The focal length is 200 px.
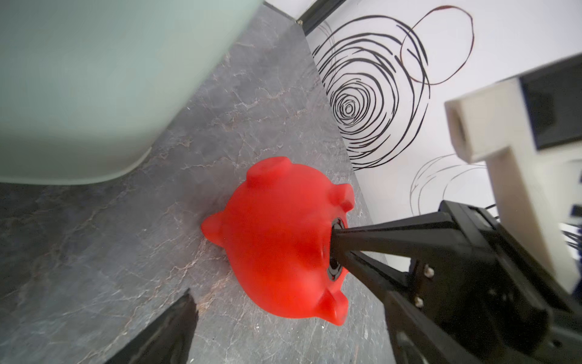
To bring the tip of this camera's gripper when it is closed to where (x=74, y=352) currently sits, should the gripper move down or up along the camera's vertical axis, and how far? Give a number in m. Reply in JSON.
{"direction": "down", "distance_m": 0.034}

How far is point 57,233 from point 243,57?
257 mm

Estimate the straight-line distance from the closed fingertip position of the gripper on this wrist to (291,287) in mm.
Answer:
35

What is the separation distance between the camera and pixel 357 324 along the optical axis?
32.8cm

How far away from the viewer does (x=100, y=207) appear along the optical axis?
131 millimetres

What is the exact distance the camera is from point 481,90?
3.59 inches

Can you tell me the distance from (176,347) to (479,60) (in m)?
0.55

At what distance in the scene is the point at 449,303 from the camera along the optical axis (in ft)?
0.36

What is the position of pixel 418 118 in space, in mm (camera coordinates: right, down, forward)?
(277, -132, 436)

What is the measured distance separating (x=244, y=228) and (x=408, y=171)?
45.8cm

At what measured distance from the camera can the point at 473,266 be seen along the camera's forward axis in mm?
102

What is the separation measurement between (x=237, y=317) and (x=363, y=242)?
0.426ft

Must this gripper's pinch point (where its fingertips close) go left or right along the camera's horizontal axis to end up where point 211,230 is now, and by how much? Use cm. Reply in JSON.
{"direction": "left", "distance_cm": 6.6}

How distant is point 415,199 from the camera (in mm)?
481

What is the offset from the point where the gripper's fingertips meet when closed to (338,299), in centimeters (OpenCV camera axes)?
(3.4, 2.4, 4.5)

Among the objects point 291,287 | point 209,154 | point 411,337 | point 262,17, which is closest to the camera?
point 411,337

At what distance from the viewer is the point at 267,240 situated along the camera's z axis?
0.424 feet

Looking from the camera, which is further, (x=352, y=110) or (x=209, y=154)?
(x=352, y=110)

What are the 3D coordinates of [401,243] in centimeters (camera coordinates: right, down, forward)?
(6.8, 3.4, 12.3)

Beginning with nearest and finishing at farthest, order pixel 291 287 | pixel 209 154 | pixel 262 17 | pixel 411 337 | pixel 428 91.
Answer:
pixel 411 337 → pixel 291 287 → pixel 209 154 → pixel 262 17 → pixel 428 91

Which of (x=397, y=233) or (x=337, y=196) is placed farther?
(x=337, y=196)

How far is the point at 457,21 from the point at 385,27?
122 mm

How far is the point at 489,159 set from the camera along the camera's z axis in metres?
0.10

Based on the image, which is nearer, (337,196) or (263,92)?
(337,196)

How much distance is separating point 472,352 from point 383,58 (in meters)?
0.49

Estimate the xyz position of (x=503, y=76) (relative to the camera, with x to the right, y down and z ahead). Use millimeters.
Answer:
(373, -176, 354)

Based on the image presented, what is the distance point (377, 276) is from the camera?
14.2 cm
